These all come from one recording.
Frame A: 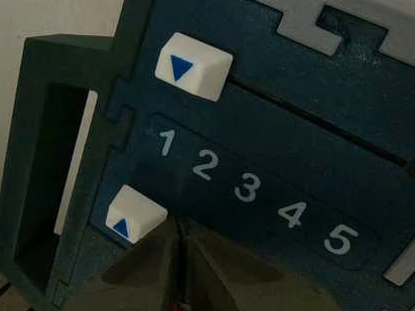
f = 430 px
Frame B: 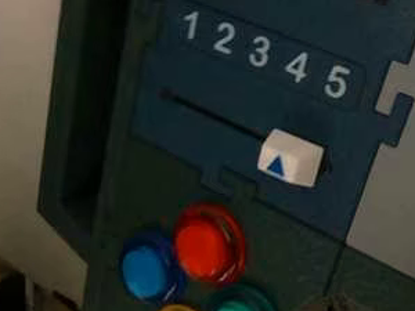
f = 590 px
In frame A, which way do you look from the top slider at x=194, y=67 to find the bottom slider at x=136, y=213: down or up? down
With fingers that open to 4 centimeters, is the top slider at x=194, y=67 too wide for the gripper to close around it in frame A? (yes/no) no
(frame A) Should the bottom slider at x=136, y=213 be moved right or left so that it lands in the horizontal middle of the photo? right
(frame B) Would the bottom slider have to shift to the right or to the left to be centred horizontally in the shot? left
